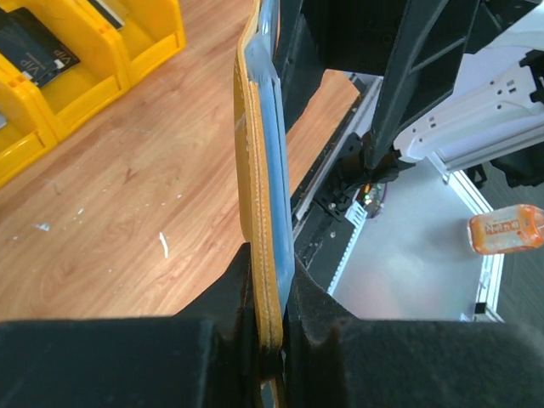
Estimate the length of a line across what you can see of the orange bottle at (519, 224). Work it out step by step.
Physical span ≈ 10.3 cm
Edge pixels: (516, 205), (524, 250)
Apparent span = √((524 − 516)² + (250 − 205)²) = 46 px
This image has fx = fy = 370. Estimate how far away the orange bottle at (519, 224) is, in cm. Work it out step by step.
Distance = focal length × physical span / apparent span = 370 × 10.3 / 46 = 82.8 cm
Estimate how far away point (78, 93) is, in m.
0.460
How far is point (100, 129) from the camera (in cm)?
46.9
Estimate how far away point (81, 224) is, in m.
0.428
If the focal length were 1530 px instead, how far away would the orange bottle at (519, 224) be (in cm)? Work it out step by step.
Distance = focal length × physical span / apparent span = 1530 × 10.3 / 46 = 342.6 cm
